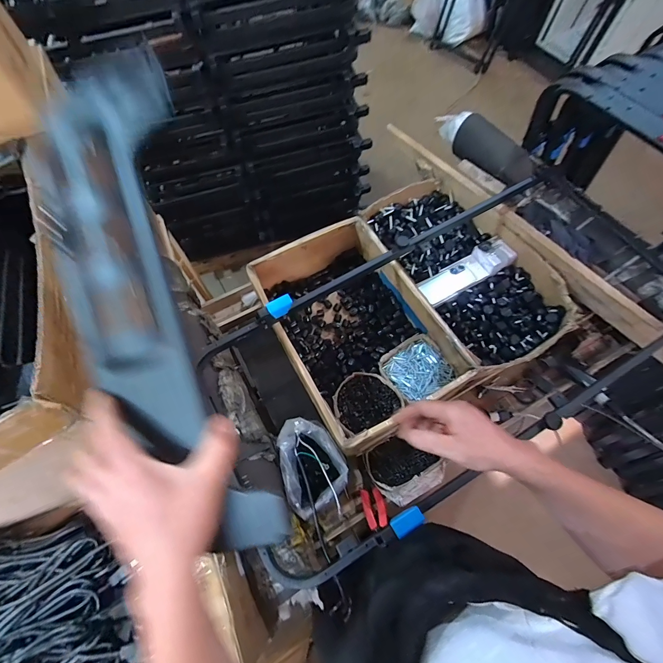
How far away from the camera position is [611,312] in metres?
0.829

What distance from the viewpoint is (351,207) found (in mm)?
1875

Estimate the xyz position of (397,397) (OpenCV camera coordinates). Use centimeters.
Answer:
(15.5, 15.8, 80.1)

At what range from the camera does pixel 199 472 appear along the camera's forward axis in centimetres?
31.2

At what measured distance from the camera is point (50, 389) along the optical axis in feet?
1.253

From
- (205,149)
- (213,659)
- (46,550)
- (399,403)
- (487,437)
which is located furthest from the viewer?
(205,149)

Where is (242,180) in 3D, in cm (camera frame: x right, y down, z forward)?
(-37.5, -63.4, 144.1)

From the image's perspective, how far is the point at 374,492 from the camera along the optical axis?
31.11 inches

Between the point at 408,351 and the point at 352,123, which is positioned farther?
the point at 352,123

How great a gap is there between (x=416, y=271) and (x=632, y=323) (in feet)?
1.685

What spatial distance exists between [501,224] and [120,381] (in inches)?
38.37

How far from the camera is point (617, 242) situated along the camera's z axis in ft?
2.573

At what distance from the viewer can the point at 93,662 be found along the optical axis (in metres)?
0.449

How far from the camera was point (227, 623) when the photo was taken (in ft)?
1.622

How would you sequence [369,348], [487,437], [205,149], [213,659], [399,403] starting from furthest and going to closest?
1. [205,149]
2. [369,348]
3. [399,403]
4. [487,437]
5. [213,659]

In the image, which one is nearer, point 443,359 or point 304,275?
point 443,359

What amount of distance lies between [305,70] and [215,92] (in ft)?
1.069

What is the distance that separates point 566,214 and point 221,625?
1.156 m

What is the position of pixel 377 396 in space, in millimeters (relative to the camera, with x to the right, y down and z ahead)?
(111, 156, 811)

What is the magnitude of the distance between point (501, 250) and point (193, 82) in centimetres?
107.7

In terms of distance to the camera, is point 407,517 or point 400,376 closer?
point 407,517

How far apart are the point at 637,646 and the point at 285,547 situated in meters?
0.494

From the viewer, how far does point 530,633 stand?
0.281 metres
